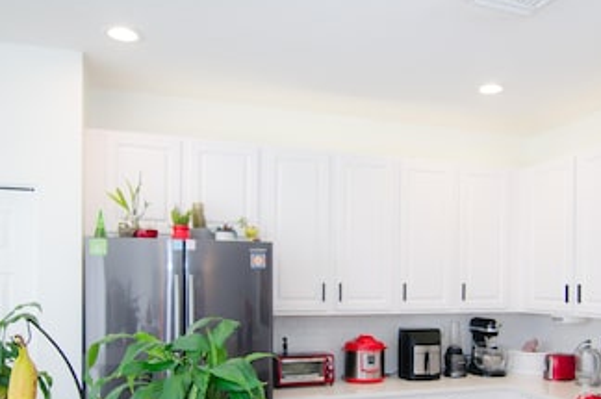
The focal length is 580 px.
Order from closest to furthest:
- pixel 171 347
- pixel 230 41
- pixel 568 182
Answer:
pixel 171 347 → pixel 230 41 → pixel 568 182

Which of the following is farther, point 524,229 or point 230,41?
point 524,229

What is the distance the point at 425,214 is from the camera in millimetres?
3878

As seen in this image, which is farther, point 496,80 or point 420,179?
point 420,179

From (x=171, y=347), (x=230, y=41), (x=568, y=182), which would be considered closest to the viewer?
(x=171, y=347)

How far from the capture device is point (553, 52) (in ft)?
9.45

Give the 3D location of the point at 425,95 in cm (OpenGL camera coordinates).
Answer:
(79, 64, -362)

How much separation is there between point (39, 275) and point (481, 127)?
307 cm

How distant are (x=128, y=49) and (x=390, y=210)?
178 centimetres

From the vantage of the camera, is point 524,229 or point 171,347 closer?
point 171,347

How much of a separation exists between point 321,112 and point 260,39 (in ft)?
3.90

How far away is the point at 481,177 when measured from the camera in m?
4.02

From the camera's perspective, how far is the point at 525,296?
384 cm

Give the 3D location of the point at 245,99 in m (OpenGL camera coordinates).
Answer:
(-0.33, 0.62, -3.84)

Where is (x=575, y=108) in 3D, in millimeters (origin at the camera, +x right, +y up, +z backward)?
(1844, 605, -3756)

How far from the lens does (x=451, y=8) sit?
2490 mm

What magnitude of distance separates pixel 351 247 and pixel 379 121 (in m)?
1.03

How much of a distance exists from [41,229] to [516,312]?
313cm

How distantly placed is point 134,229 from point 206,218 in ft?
1.53

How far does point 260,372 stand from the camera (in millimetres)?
3034

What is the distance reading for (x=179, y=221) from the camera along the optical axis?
3.20 metres

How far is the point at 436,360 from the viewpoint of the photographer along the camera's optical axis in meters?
3.75

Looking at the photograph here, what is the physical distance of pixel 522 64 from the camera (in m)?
3.05
